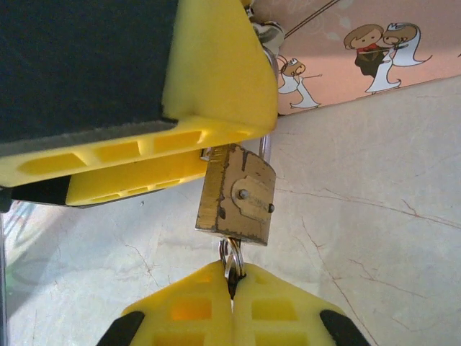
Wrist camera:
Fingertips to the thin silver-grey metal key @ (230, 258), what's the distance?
0.4 inches from the fingertips.
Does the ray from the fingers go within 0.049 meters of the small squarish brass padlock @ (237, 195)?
Yep
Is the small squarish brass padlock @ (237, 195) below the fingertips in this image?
Nope.
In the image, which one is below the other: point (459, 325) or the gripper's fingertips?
In the image, point (459, 325) is below the gripper's fingertips.
